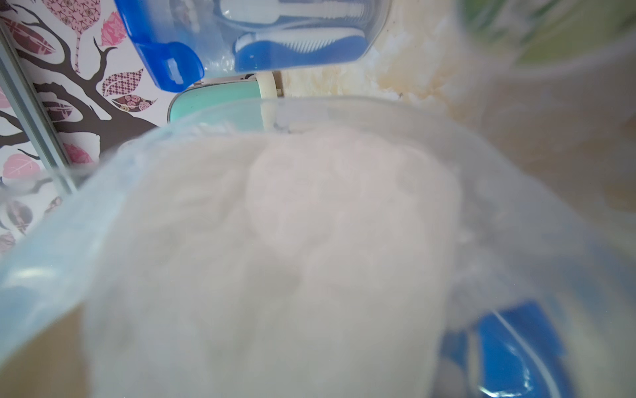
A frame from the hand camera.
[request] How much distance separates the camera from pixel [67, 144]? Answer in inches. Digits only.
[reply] 18.5
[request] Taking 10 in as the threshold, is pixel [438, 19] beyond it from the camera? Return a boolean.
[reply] False
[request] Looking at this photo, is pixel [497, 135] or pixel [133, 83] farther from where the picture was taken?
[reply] pixel [133, 83]
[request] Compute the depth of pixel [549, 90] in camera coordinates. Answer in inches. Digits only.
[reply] 3.3
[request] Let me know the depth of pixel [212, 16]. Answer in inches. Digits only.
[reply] 4.5
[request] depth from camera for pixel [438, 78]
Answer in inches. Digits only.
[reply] 4.9
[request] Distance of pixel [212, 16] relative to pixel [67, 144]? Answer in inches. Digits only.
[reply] 23.0
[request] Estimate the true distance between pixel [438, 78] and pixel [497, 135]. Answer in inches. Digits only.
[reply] 1.7
